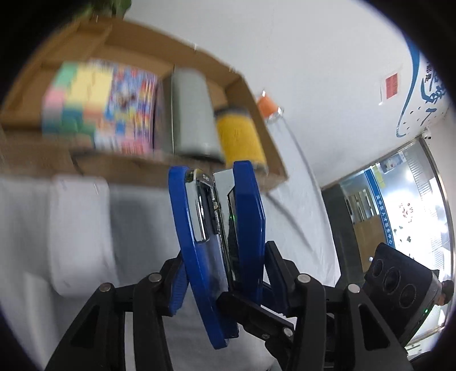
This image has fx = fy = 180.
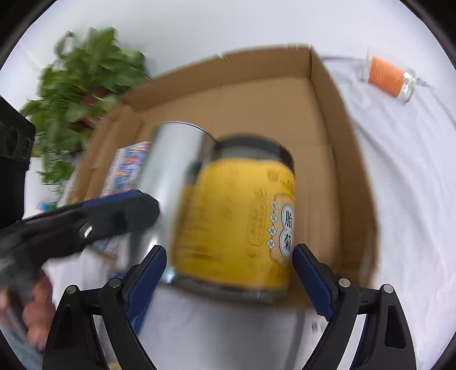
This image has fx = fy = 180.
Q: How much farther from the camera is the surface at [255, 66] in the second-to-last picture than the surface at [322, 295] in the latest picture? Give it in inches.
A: 16.9
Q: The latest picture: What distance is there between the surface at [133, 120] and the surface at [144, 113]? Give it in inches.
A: 2.2
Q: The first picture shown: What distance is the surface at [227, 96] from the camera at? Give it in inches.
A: 16.0
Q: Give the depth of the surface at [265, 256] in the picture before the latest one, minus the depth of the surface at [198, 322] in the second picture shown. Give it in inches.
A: -4.3
